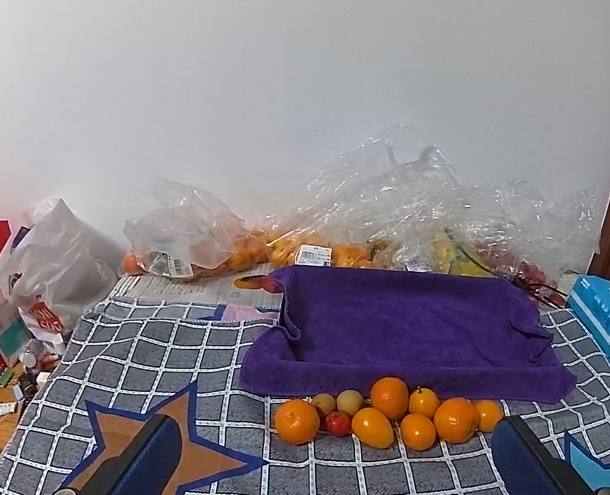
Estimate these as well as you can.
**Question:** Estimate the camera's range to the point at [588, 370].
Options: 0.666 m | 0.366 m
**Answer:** 0.366 m

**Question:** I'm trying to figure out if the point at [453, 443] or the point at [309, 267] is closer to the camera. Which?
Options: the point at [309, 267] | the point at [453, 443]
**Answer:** the point at [453, 443]

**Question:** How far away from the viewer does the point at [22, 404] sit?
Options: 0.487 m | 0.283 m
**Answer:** 0.487 m

